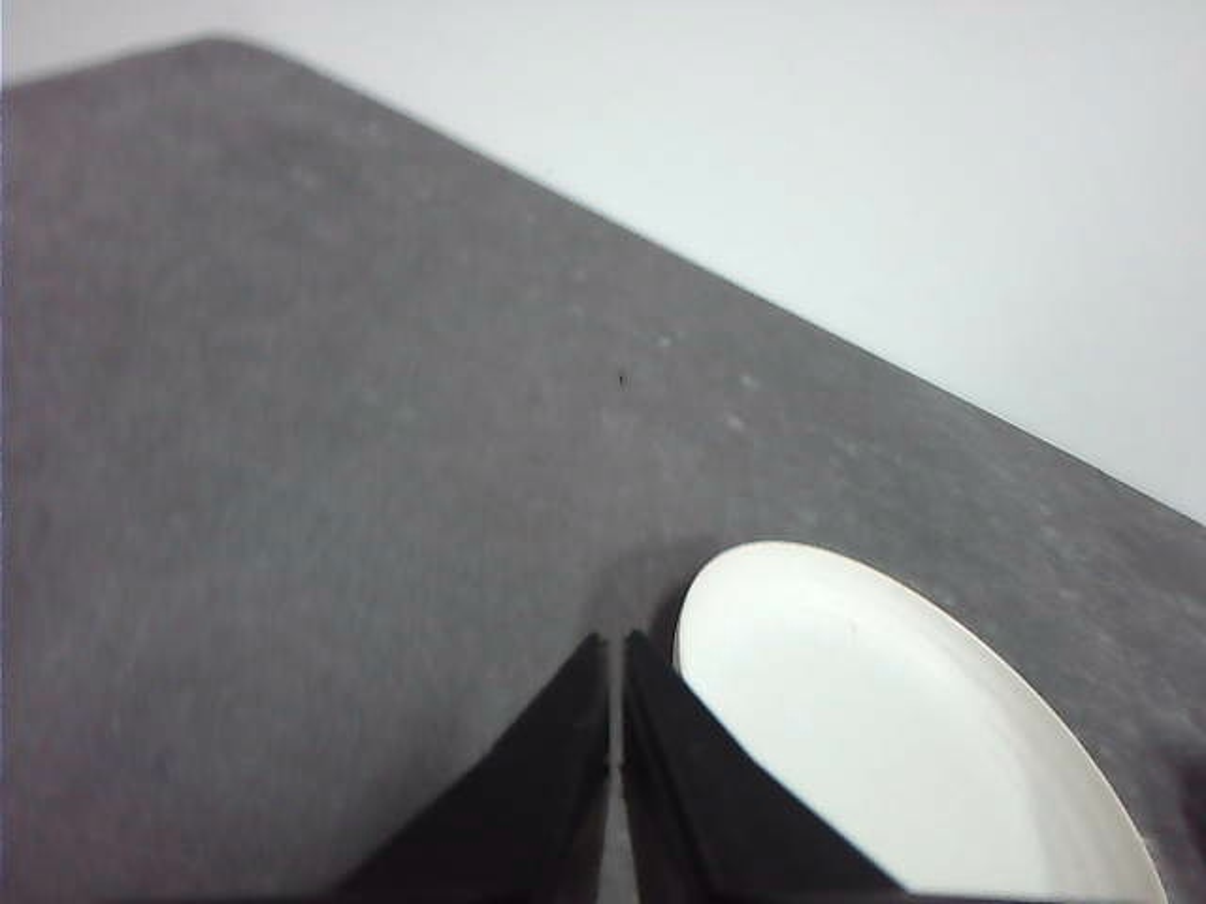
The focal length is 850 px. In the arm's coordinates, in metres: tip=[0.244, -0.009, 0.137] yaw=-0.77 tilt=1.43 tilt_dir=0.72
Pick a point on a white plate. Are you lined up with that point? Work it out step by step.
White plate: pixel (907, 752)
Going straight down, the gripper lands: below the picture
Error right in the picture ≈ 0.185 m
Error up in the picture ≈ 0.143 m
Picture right, in the arm's axes = (cos(yaw), sin(yaw)) = (cos(-0.77), sin(-0.77)) = (0.718, -0.696)
Picture up, in the arm's axes = (-sin(yaw), cos(yaw)) = (0.696, 0.718)
Move = error right * picture right + error up * picture up = 0.185 * (0.718, -0.696) + 0.143 * (0.696, 0.718) = (0.232, -0.026) m
New position = tip + move = (0.244, -0.009) + (0.232, -0.026) = (0.476, -0.035) m
Length of the move = sqrt(0.232^2 + (-0.026)^2) = 0.233 m
Lined up (within 0.02 m)? 0.233 >= 0.02, so no
